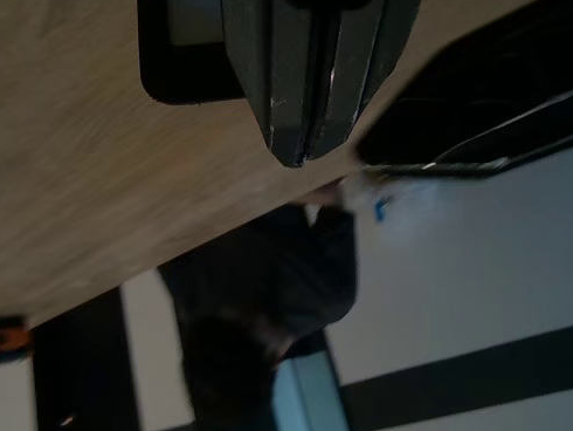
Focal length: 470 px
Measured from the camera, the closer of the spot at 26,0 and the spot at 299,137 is the spot at 299,137.
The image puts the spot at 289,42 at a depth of 6.8 cm.
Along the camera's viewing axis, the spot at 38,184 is 46.4 cm out.
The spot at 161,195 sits 56.2 cm from the camera.
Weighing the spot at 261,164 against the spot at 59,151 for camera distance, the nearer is the spot at 59,151.
